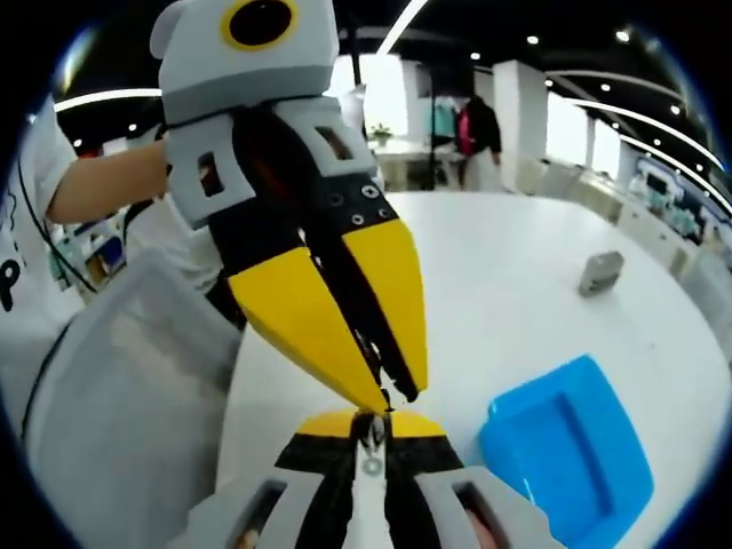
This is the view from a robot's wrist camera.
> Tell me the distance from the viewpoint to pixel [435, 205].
Roughly 58.8 cm.
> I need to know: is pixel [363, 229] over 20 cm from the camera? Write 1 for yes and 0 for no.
0
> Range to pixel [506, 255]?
I'd estimate 37.8 cm.
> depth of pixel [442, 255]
Pixel [442, 255] sits about 38.3 cm away.
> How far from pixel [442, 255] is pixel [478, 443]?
About 29.4 cm.
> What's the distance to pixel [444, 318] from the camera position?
Close to 27.3 cm.
